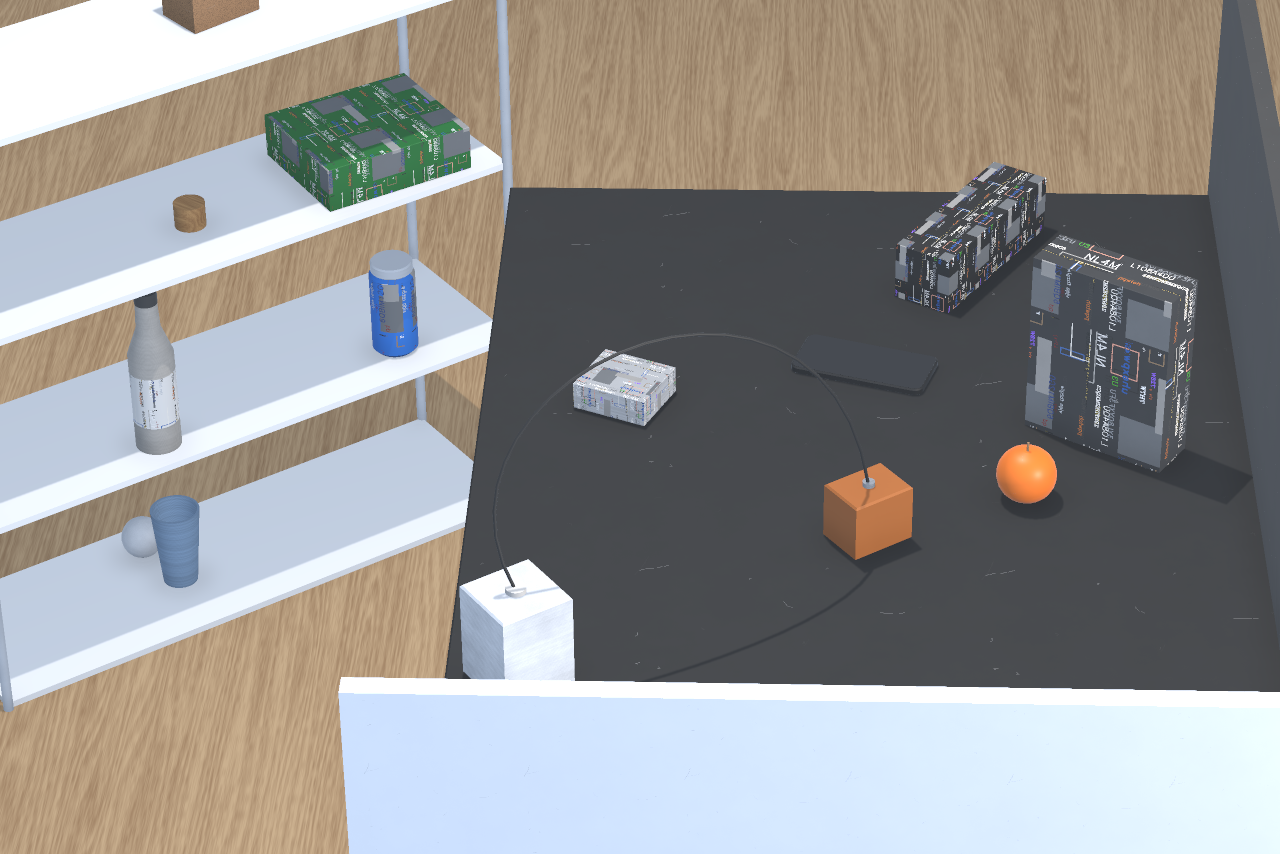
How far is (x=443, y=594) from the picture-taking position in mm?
5301

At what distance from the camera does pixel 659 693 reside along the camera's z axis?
300.2 cm

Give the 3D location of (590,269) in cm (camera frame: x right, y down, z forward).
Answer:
(-5.6, -17.7, 442.6)

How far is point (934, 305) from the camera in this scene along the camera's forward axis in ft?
14.25

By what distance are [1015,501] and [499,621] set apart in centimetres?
62.0

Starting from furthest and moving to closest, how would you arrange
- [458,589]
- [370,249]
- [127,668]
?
[370,249] → [127,668] → [458,589]

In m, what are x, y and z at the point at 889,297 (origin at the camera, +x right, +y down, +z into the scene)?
(0.277, -0.144, 4.370)

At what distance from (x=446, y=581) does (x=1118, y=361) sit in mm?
1516

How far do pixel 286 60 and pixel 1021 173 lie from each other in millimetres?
2355

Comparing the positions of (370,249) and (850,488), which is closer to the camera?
(850,488)

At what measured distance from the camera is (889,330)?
4313 mm

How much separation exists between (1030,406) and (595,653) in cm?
59.8

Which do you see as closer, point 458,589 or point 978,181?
point 458,589

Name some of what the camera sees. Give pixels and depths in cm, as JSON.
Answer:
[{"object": "box", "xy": [625, 388], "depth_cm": 416.6}]

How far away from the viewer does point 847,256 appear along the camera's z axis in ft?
14.58

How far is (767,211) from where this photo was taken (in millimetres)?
4528

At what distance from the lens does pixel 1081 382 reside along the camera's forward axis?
408.2 cm

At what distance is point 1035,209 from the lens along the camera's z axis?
4.45m
